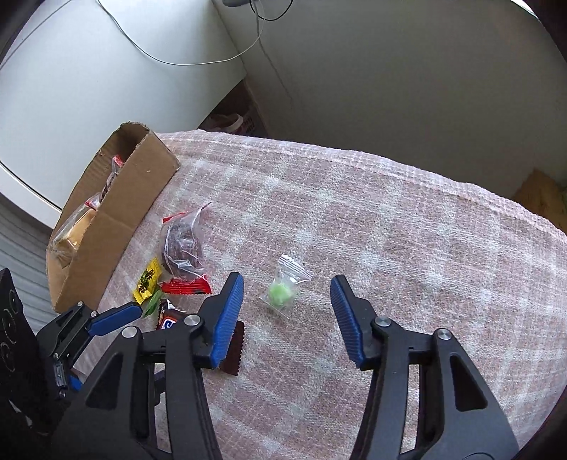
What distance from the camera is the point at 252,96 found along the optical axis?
65.9cm

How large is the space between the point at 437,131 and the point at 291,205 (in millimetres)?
521

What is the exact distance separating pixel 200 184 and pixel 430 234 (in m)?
0.210

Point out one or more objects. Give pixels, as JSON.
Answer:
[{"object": "white cable", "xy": [198, 63]}]

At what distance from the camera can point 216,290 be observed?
0.516ft

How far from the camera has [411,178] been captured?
0.490 ft

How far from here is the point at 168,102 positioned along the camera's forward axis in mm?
398

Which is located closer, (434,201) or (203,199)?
(434,201)

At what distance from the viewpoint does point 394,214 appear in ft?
0.467

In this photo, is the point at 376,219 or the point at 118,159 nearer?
the point at 376,219

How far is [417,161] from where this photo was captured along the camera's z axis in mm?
555

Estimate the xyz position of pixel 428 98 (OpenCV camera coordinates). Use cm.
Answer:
(33.8, -29.6, 36.8)

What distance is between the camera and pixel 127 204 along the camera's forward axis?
0.190 metres

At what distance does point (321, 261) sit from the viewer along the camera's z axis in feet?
0.474

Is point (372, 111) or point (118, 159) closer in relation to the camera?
point (118, 159)

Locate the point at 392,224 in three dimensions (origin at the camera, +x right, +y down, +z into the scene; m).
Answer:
(0.076, 0.000, 0.140)

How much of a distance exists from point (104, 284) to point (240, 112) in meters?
0.672

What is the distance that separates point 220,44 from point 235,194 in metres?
0.547
